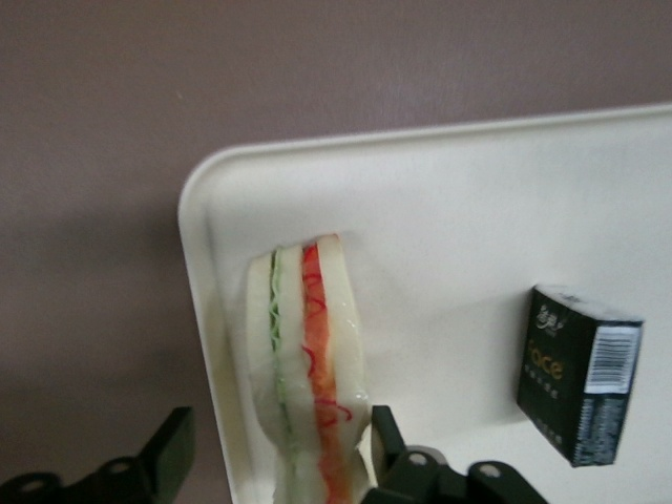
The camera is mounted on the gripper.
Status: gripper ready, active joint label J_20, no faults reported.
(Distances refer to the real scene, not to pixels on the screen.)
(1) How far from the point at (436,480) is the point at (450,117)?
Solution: 16.7 cm
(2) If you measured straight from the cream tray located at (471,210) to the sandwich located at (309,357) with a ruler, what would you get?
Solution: 11.8 cm
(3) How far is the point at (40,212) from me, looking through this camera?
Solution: 20.1 cm
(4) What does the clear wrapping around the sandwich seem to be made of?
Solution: Thin clear plastic
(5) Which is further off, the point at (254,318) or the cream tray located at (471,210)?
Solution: the cream tray located at (471,210)
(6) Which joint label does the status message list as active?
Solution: J_20
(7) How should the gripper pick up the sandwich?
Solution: Gently, without squashing it
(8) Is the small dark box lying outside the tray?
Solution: No, the dark box is inside the tray.
